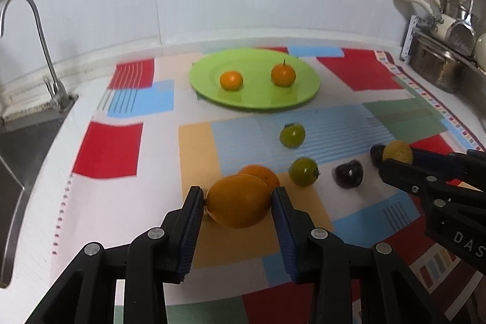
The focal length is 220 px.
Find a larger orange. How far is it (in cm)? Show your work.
Position in the image: (238, 201)
Edges: (238, 174), (238, 228)
Size in the image = 228 − 174 = 54 px
True size ≈ 2.9 cm
Depth = focal length × true size / size in the image = 220 × 2.9 / 54 = 11.8 cm
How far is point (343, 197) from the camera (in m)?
0.199
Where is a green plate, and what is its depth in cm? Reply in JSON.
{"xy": [258, 92], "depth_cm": 33.7}
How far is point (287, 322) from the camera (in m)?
0.115
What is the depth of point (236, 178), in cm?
11.6
